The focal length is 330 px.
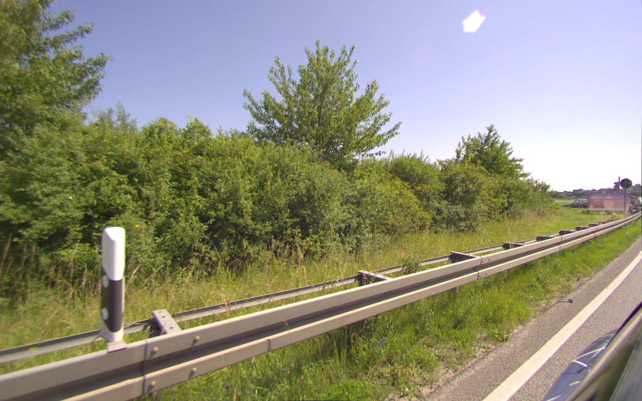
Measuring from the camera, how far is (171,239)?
5.61m

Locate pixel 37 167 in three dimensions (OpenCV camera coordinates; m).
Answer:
(-3.68, -0.38, 4.38)

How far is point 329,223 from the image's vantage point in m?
7.29

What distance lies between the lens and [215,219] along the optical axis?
6.13 meters

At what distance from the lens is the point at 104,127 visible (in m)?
6.14

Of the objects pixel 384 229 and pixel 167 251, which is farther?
pixel 384 229

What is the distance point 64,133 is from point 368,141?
7.50 metres

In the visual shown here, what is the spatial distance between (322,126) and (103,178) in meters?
6.58

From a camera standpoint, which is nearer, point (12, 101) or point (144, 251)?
point (144, 251)

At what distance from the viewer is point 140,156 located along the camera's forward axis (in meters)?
5.91

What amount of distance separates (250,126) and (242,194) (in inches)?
286

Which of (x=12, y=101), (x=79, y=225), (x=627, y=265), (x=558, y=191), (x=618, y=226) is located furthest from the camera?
(x=558, y=191)

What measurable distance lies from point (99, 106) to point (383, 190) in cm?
798

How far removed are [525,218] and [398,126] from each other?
907cm

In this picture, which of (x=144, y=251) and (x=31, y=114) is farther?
(x=31, y=114)

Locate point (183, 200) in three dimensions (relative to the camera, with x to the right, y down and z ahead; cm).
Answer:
(-231, 7, 573)

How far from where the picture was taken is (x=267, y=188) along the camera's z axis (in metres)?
6.66

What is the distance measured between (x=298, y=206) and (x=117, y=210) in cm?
334

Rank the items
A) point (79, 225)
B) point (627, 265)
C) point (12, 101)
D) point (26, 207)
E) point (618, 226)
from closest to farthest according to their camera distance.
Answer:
point (26, 207) → point (79, 225) → point (12, 101) → point (627, 265) → point (618, 226)

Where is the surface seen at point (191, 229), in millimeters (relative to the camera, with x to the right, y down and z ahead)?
(-2084, 526, 5507)

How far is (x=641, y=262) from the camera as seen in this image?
7989mm

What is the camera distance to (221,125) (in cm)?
889

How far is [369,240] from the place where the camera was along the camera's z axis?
8.33m
